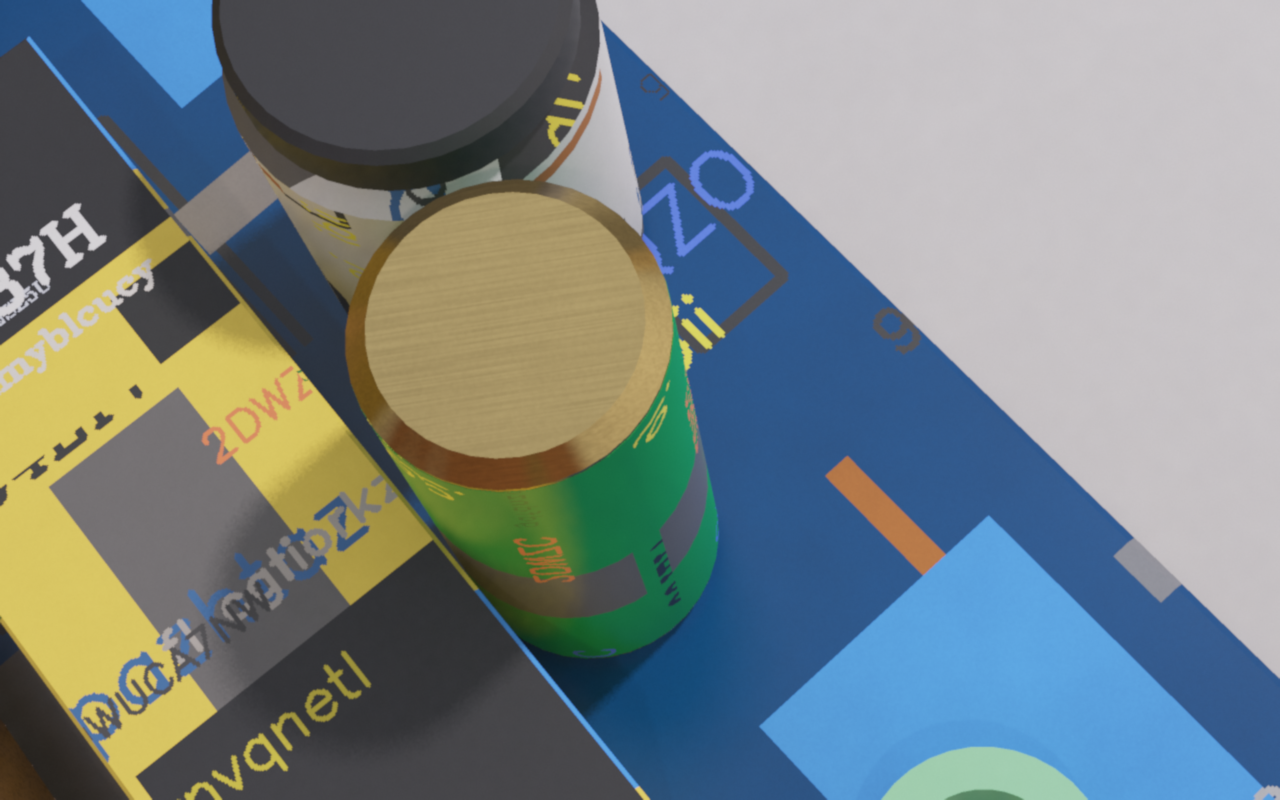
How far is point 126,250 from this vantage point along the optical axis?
44.9cm

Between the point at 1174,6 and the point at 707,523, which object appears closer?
the point at 707,523

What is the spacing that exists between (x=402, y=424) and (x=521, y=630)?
0.117m

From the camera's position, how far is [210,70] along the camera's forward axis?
54.5 centimetres

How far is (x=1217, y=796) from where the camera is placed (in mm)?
473

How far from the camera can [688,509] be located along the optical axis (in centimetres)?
43.8

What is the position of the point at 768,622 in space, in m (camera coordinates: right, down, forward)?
(0.027, 0.046, 0.493)

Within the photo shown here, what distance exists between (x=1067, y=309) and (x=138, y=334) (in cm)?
99.7

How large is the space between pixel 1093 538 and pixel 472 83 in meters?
0.171

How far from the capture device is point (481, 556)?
0.420 m

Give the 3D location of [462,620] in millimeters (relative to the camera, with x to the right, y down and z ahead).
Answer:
(-32, 39, 421)

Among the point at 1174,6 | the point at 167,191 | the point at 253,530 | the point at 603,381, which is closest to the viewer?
the point at 603,381

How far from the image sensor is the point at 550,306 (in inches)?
14.77

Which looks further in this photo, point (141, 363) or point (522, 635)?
point (522, 635)

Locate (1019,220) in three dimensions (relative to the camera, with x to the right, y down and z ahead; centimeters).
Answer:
(22.5, -10.6, 139.9)

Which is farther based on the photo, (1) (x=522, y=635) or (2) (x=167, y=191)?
(2) (x=167, y=191)

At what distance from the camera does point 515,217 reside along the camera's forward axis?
38.0 cm

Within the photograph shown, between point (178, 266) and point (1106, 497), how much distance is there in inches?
37.98

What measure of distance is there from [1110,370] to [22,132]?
988 millimetres

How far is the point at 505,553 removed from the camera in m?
0.410

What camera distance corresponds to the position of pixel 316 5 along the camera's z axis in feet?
1.366

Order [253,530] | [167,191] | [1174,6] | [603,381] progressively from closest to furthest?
[603,381]
[253,530]
[167,191]
[1174,6]
